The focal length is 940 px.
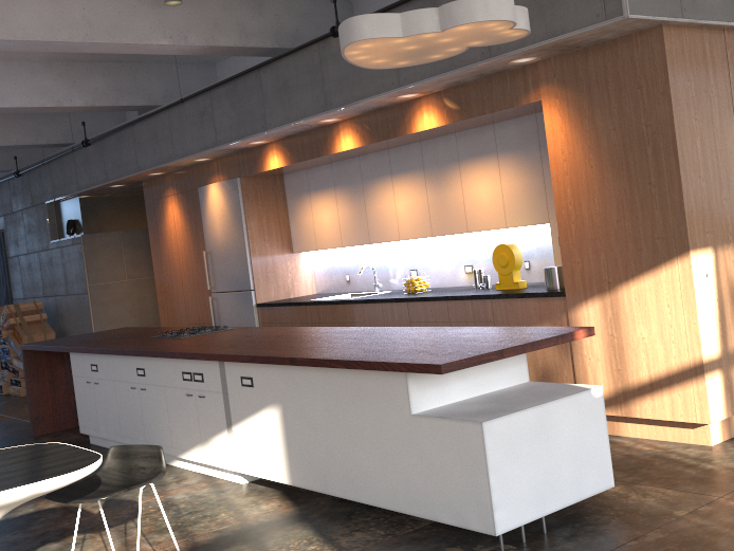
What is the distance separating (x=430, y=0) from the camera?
677cm

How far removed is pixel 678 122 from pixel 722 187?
0.61m

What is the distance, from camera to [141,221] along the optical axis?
1367 centimetres

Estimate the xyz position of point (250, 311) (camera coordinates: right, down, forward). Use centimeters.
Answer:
(-128, 39, 1037)

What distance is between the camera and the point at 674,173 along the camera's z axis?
19.3 feet

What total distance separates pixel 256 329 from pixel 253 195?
279 cm

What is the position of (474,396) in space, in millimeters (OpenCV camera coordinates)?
(596, 667, 5197)

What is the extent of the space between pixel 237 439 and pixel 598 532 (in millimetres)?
2749

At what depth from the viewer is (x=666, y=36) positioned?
229 inches

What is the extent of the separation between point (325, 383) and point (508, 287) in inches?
102

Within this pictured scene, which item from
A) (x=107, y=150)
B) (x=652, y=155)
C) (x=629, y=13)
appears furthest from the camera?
(x=107, y=150)

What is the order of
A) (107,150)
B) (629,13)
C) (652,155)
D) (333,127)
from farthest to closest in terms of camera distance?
(107,150), (333,127), (652,155), (629,13)

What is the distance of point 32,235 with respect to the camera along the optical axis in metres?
14.6

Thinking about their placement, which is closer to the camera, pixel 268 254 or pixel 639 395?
pixel 639 395

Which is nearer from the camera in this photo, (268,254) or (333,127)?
(333,127)

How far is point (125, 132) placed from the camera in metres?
11.4

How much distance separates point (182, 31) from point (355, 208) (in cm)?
253

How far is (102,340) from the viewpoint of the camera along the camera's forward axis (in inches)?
355

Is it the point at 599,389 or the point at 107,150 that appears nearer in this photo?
the point at 599,389

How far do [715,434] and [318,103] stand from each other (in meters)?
4.20

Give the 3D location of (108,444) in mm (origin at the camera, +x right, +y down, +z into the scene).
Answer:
(-2349, 1537, 8658)

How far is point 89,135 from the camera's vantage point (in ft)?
44.4

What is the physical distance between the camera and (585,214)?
21.3ft
